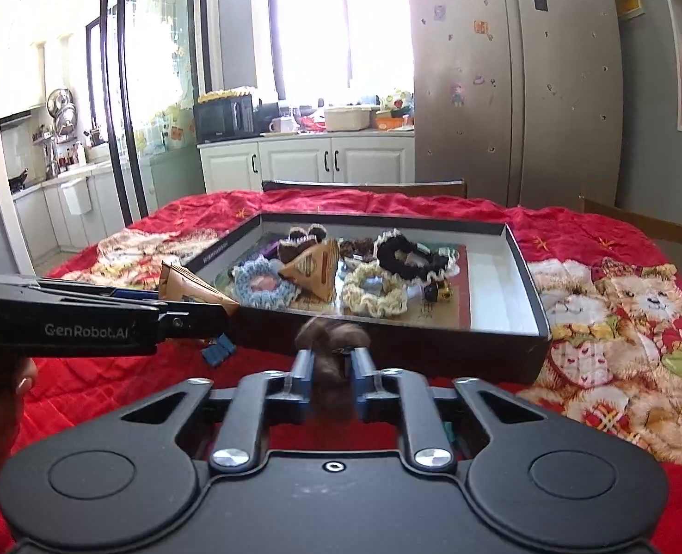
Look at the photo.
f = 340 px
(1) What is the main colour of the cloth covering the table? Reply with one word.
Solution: Red
(2) the depth at the spot located at (330, 338)? A rough figure will do. Say it as you would aloud.
Solution: one hundred fifty millimetres
(3) How far back from the lens is the spot located at (218, 349)? A rough figure will do. Say it as you would aloud.
Solution: two hundred fifty-seven millimetres
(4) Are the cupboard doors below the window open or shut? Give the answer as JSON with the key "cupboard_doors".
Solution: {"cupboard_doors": "shut"}
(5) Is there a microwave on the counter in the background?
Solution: Yes, a dark microwave sits on the counter at the left.
